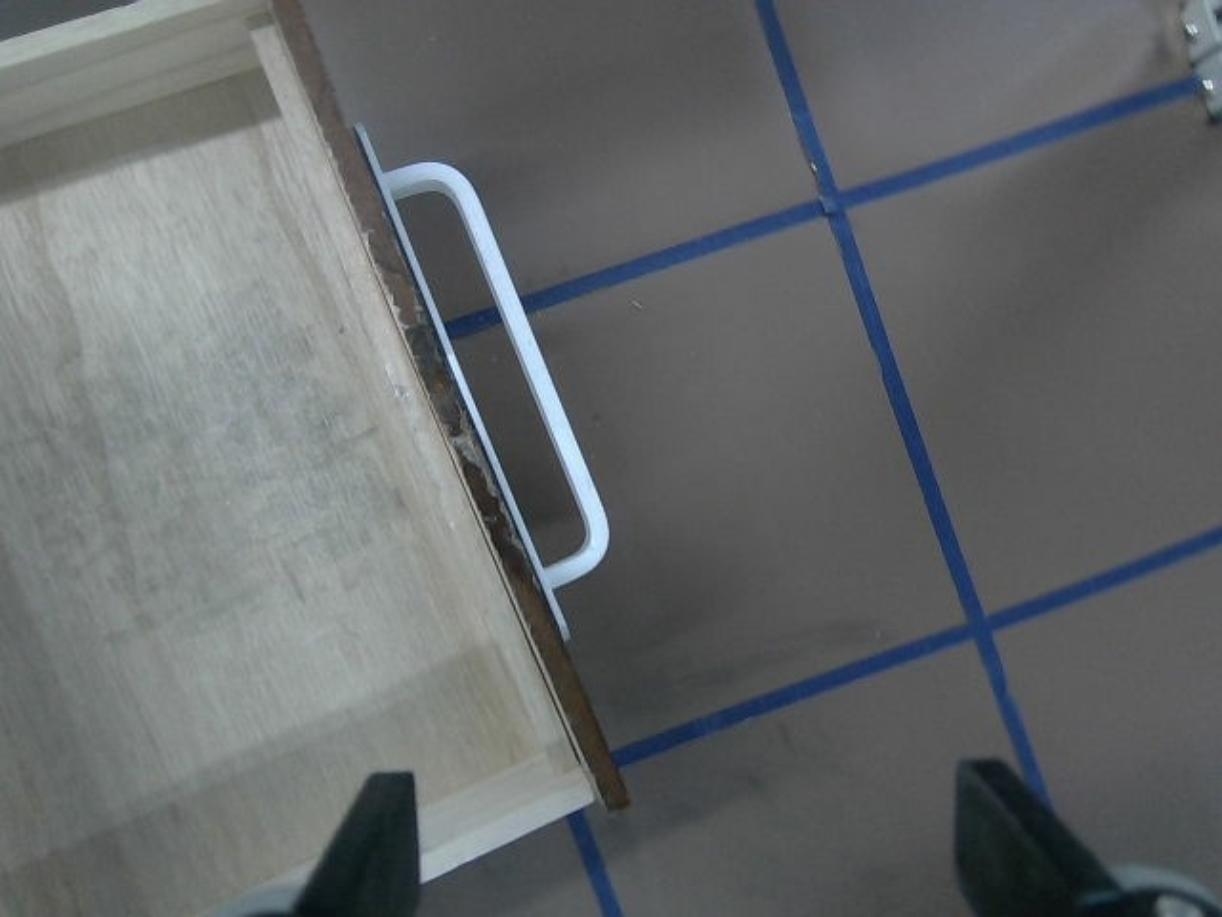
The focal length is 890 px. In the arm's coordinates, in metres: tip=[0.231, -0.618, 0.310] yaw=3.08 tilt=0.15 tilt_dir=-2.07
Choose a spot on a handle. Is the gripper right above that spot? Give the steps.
Handle: at (430, 176)
Where the gripper would land: (607, 591)
Gap right in the image ≈ -0.066 m
Gap up in the image ≈ 0.168 m
Image right, in the arm's axes = (cos(yaw), sin(yaw)) = (cos(3.08), sin(3.08)) = (-0.998, 0.062)
Image up, in the arm's axes = (-sin(yaw), cos(yaw)) = (-0.062, -0.998)
Move = gap right × image right + gap up × image up = -0.066 × (-0.998, 0.062) + 0.168 × (-0.062, -0.998) = (0.055, -0.172) m
Target = tip + move = (0.231, -0.618) + (0.055, -0.172) = (0.286, -0.790) m
Distance to move = √(0.055² + (-0.172)²) = 0.181 m
Lined up (within 0.02 m)? 0.181 ≥ 0.02, so no
